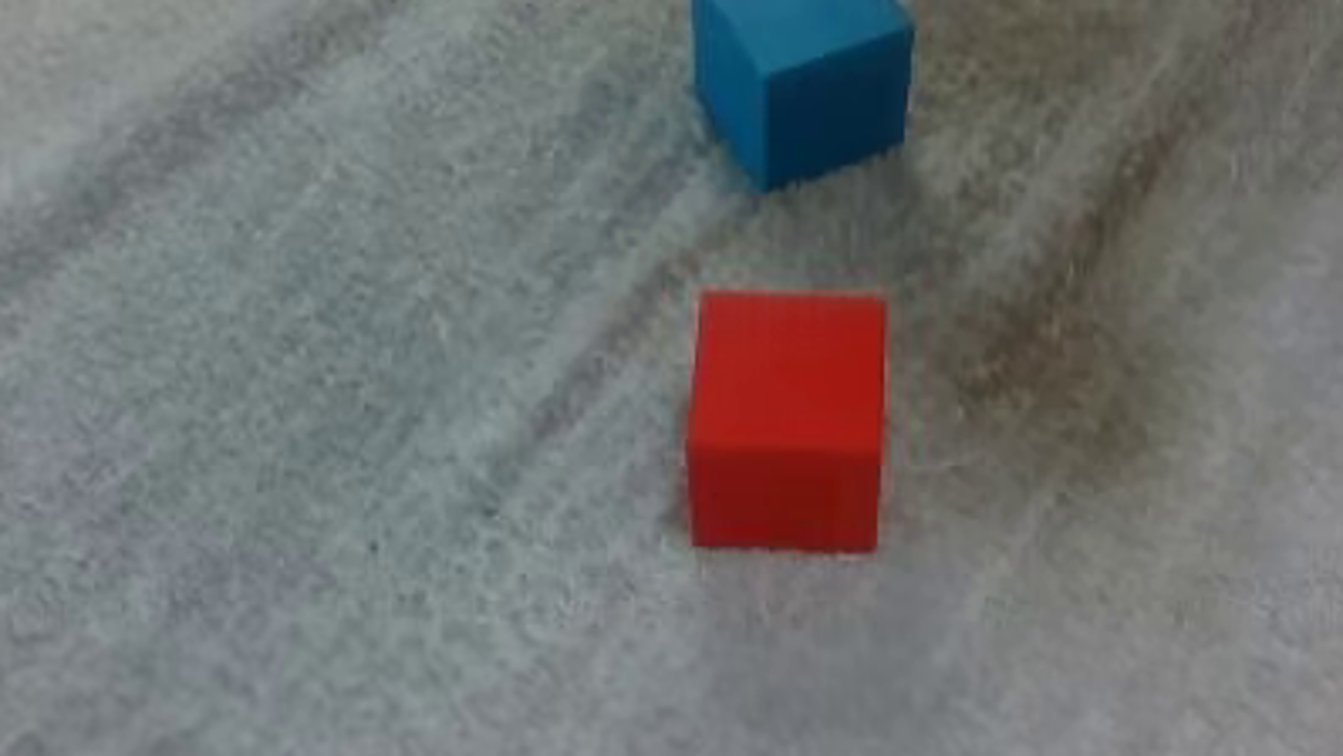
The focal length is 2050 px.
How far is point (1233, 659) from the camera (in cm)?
38.8
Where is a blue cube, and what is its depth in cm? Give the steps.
Location: (801, 35)
Edges: (701, 91), (907, 17)
Size in pixels = sqrt((907 - 701)**2 + (91 - 17)**2) = 219 px
Actual size ~ 5.0 cm
Distance = focal length * actual size / size in pixels = 2050 * 5.0 / 219 = 46.8 cm
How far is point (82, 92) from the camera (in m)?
0.447
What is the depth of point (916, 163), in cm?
46.3
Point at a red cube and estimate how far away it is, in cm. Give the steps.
Location: (787, 426)
Edges: (781, 546), (792, 294)
Size in pixels = sqrt((792 - 781)**2 + (546 - 294)**2) = 252 px
Actual size ~ 4.8 cm
Distance = focal length * actual size / size in pixels = 2050 * 4.8 / 252 = 39.0 cm
